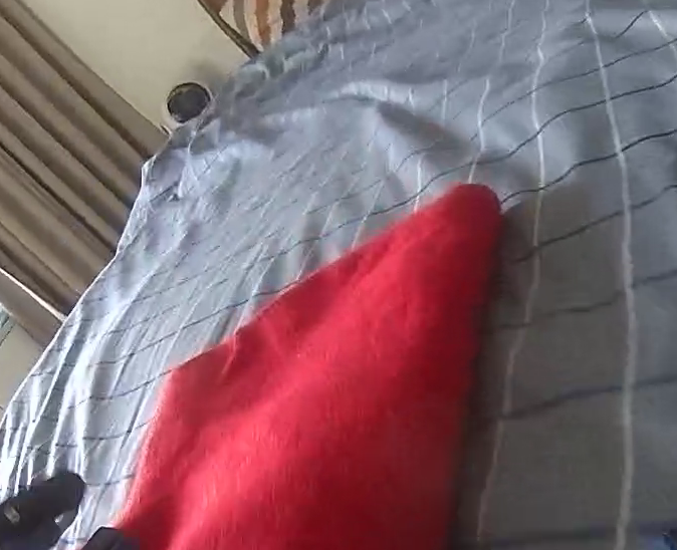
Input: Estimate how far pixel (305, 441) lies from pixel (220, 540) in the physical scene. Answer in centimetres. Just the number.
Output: 4.5
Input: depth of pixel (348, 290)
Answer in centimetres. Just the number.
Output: 28.4
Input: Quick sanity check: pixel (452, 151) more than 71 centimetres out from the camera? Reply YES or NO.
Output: NO.
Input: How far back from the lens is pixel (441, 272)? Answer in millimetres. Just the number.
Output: 236
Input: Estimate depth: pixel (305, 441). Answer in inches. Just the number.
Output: 7.7
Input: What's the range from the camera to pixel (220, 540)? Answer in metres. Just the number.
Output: 0.190
